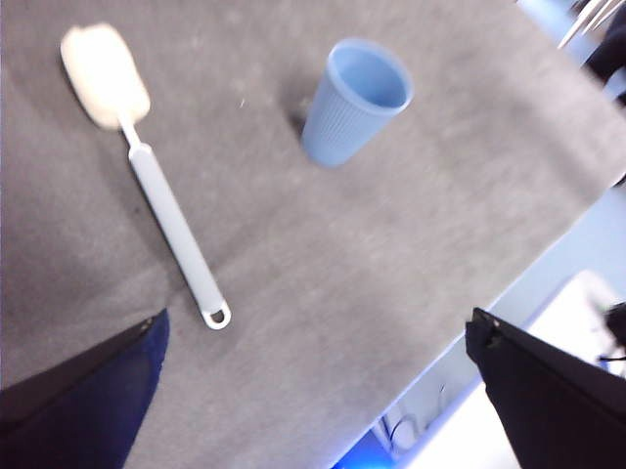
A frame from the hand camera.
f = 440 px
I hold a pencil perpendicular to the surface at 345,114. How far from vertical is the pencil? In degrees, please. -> 77°
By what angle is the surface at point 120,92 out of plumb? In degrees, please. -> 48°
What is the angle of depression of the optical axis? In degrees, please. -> 55°
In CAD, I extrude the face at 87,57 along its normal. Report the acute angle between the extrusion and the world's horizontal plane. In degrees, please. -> 66°
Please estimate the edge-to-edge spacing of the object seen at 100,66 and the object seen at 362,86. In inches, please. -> 5.3 inches
